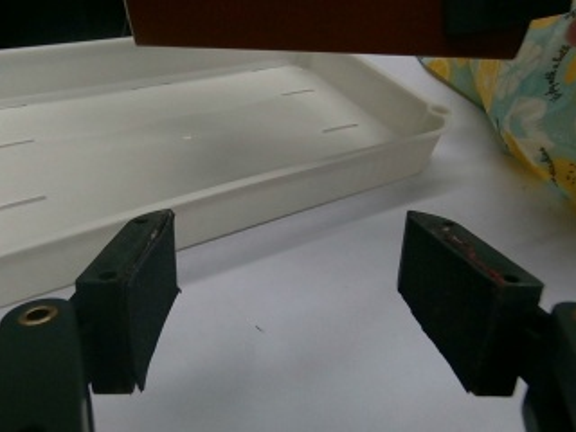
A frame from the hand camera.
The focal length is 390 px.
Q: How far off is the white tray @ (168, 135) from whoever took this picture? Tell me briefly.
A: Depth: 27.7 centimetres.
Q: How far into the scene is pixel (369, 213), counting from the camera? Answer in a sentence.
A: I'd estimate 25.0 centimetres.
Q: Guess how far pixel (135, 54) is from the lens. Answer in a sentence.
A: It's about 31.1 centimetres away.
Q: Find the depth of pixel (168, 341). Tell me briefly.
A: 16.9 centimetres, roughly.
